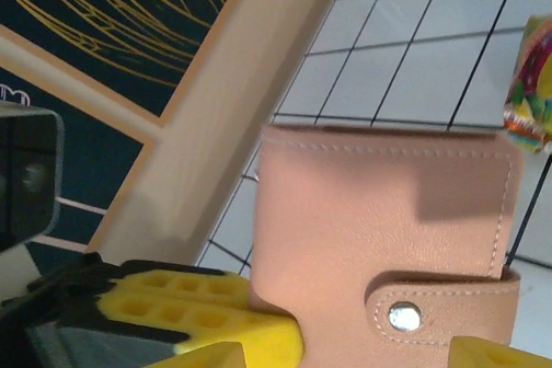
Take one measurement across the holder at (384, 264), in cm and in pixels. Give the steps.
Physical span ≈ 7.9 cm
Opposite edges: (251, 286), (517, 298)
Span in pixels = √((517 − 251)² + (298 − 286)²) = 266 px
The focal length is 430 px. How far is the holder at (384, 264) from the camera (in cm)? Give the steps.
Distance = focal length × physical span ÷ span in pixels = 430 × 7.9 ÷ 266 = 12.8 cm
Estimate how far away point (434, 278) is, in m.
0.127
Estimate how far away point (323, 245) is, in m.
0.128
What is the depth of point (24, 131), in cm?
13.0
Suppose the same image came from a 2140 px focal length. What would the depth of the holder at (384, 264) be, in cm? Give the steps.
Distance = focal length × physical span ÷ span in pixels = 2140 × 7.9 ÷ 266 = 63.6 cm
